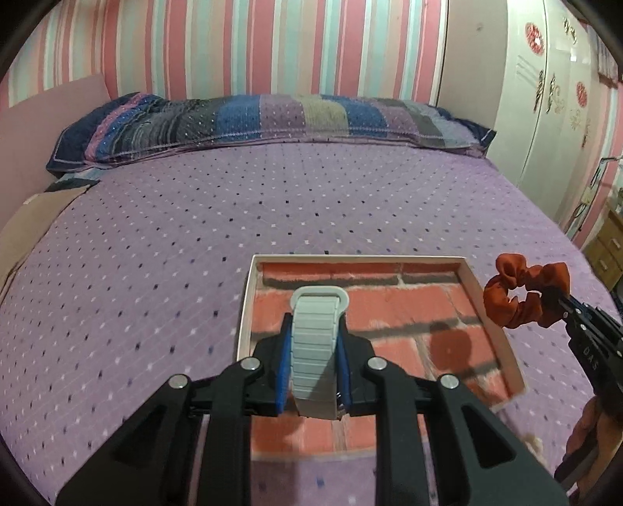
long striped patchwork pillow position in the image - x=272, y=116
